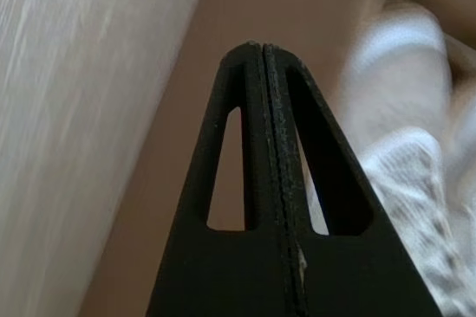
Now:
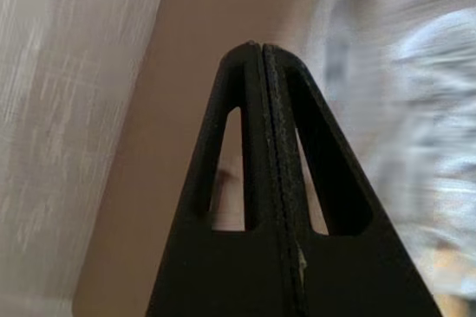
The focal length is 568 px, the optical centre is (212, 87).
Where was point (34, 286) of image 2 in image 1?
out of view
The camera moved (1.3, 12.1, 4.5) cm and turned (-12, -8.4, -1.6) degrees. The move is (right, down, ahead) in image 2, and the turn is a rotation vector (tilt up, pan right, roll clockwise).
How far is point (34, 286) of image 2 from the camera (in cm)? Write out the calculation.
Match in image 1: out of view, so can't triangulate
Depth ≈ 35.6 cm
